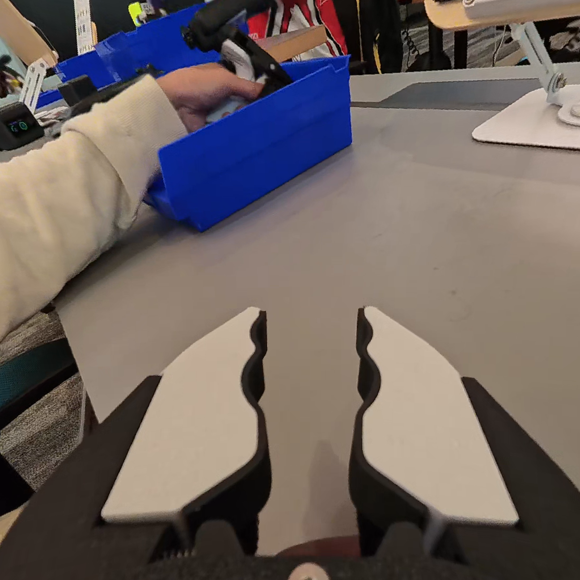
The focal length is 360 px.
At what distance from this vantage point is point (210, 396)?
0.278ft

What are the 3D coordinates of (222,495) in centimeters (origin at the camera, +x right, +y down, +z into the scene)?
(-1.2, 3.8, 6.2)

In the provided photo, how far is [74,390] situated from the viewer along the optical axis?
1.492m

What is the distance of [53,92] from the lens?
1.424 m

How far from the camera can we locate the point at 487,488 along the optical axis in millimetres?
59

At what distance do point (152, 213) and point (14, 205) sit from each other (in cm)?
19.4

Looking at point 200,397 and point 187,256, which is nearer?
point 200,397

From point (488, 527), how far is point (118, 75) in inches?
43.49

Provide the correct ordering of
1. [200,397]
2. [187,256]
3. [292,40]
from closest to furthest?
[200,397]
[187,256]
[292,40]

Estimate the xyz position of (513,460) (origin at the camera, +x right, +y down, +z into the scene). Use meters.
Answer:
(0.045, 0.034, 0.064)

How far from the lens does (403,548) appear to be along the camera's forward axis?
0.165ft

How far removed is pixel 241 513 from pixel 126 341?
29.8 centimetres

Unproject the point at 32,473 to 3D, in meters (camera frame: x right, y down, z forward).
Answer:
(-0.871, 0.638, 1.209)

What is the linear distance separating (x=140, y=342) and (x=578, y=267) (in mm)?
346

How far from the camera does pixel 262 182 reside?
1.611 ft

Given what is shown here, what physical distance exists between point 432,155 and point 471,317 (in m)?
0.280

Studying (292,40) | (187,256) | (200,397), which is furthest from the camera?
(292,40)

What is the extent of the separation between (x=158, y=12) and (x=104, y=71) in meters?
0.598

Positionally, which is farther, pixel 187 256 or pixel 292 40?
pixel 292 40

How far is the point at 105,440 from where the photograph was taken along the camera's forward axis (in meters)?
0.074

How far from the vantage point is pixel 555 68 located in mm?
437

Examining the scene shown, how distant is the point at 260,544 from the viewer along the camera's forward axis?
16.1 cm
